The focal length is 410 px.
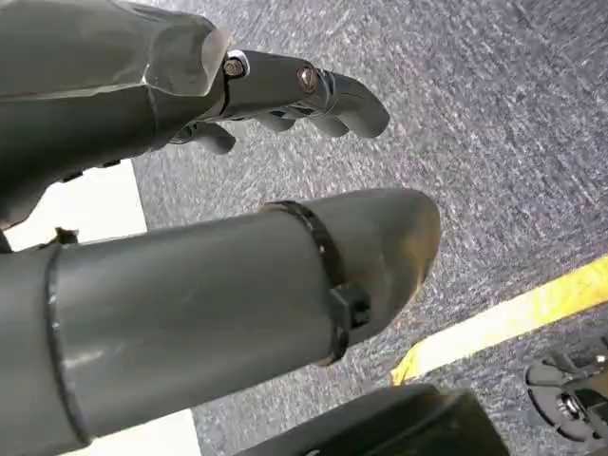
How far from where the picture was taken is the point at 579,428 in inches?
18.21

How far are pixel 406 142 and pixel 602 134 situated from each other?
24.3 cm

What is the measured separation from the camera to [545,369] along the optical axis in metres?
0.494

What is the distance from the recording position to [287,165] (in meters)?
0.812

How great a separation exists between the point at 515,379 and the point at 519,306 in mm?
92

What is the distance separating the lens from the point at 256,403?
848 millimetres

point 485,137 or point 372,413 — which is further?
point 485,137

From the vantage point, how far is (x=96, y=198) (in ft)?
3.784

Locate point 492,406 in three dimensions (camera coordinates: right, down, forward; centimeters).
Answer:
(24.3, 23.1, 54.5)

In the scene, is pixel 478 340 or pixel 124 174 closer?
pixel 478 340

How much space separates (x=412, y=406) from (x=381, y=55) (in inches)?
26.76

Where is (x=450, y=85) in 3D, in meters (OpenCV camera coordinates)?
(0.207, -0.202, 0.599)

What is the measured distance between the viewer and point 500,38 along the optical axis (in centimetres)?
55.5

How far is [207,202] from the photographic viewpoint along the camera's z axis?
983mm

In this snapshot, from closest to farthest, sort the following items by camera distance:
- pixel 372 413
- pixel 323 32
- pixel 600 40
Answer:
pixel 372 413, pixel 600 40, pixel 323 32

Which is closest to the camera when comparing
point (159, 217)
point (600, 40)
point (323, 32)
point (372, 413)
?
point (372, 413)

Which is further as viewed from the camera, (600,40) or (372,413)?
(600,40)

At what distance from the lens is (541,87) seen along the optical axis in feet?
1.707

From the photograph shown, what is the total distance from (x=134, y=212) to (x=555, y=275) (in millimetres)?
1051

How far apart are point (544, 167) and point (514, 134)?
58mm

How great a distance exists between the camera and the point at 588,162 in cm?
48.6

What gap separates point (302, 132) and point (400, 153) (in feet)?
0.709

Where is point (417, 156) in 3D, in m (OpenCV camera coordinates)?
(0.168, -0.107, 0.629)
